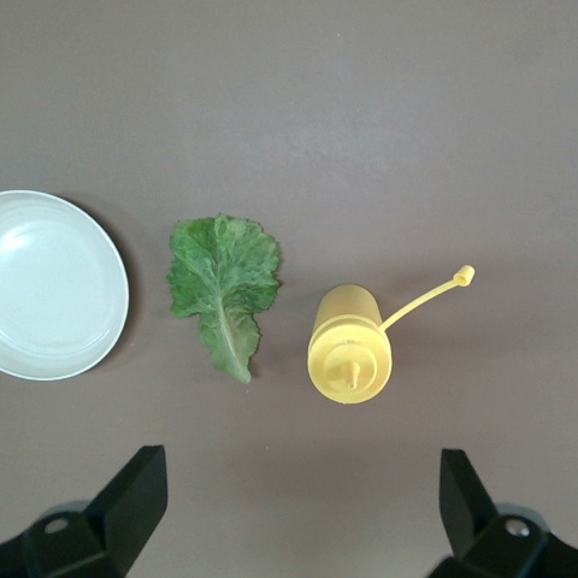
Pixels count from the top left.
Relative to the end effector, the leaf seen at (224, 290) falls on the left.
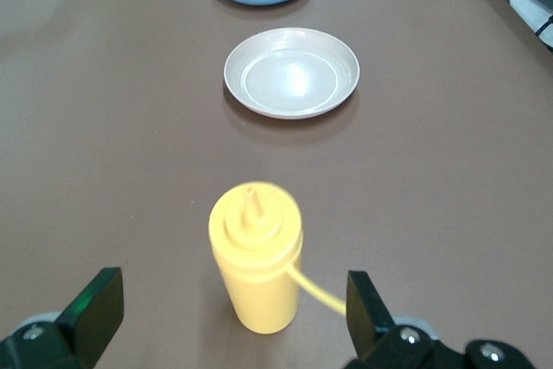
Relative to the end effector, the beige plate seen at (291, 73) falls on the right.
